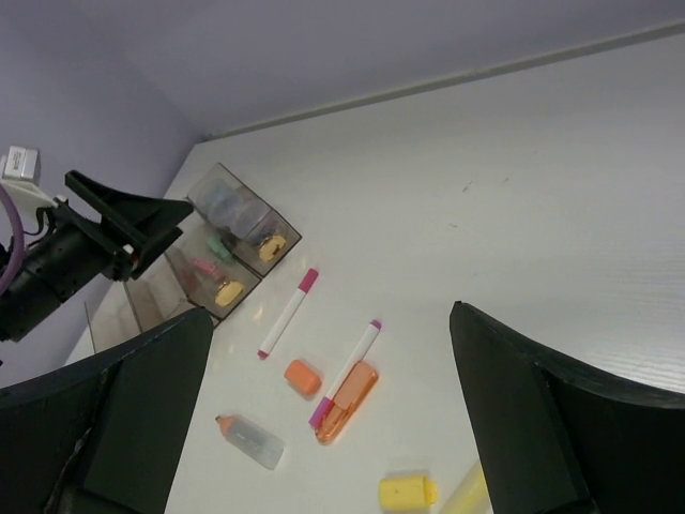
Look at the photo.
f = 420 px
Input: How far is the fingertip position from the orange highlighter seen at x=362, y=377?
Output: approximately 0.273 meters
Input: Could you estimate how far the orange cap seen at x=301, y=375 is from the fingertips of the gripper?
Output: approximately 0.308 meters
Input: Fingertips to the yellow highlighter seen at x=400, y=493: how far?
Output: approximately 0.248 meters
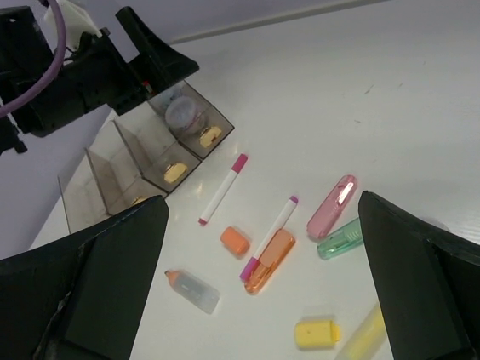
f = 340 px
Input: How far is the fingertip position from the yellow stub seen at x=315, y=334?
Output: approximately 0.244 meters
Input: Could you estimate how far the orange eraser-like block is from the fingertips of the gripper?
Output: approximately 0.307 meters
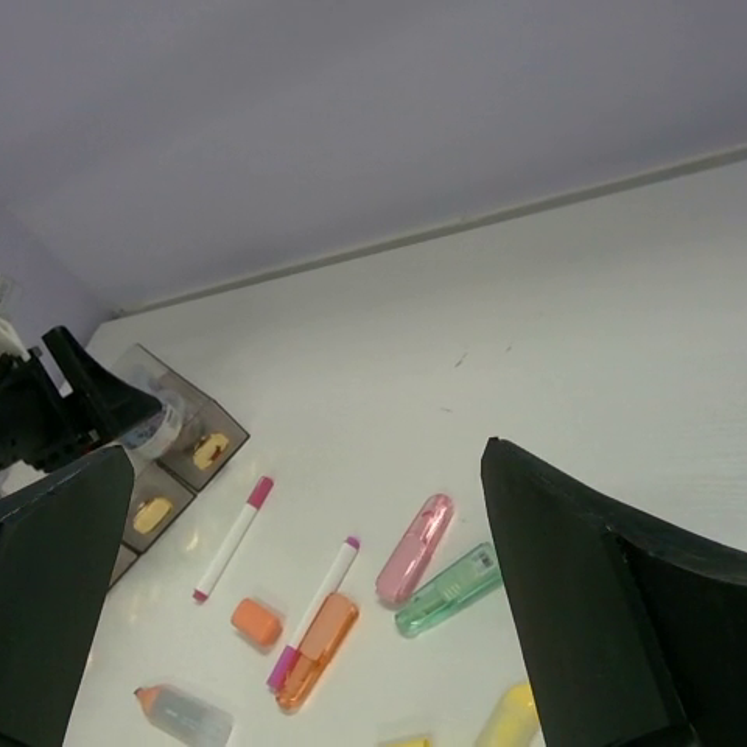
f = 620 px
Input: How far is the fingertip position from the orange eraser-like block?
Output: approximately 0.360 meters
